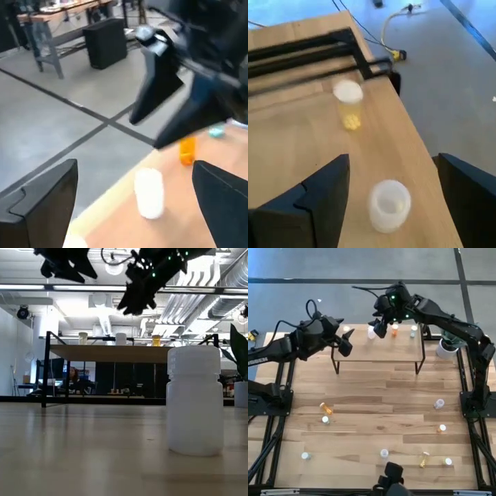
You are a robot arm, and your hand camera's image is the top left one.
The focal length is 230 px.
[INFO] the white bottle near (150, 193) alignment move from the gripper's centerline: right: 2.6 centimeters, down: 10.5 centimeters
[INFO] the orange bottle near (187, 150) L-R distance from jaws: right: 9.3 centimeters
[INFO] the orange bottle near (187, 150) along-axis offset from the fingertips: 22.5 centimeters
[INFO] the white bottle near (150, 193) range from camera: 27.1 centimeters
